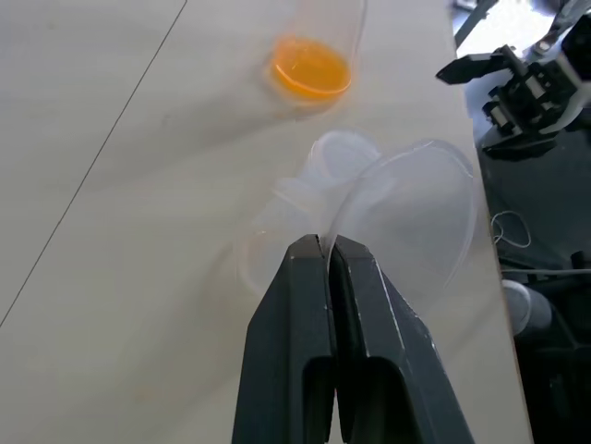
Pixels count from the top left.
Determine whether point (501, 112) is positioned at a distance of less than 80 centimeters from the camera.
Yes
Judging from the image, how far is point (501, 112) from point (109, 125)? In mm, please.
357 millimeters
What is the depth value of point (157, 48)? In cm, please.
37.7 centimeters
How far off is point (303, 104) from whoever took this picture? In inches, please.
15.5 inches
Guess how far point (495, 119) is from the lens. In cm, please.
34.8 centimeters
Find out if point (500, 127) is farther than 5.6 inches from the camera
Yes
